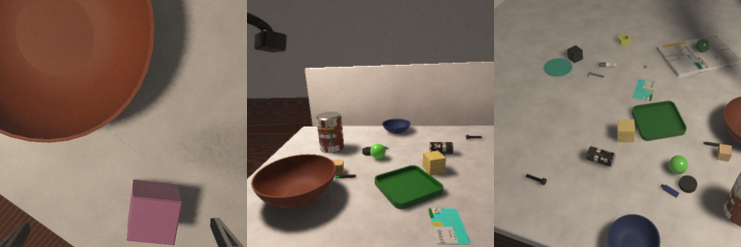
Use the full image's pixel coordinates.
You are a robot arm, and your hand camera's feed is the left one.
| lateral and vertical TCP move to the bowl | Left by 7.1 cm and up by 7.1 cm |
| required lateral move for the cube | Right |
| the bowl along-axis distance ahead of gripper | 16.3 cm |
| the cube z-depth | 28.6 cm |
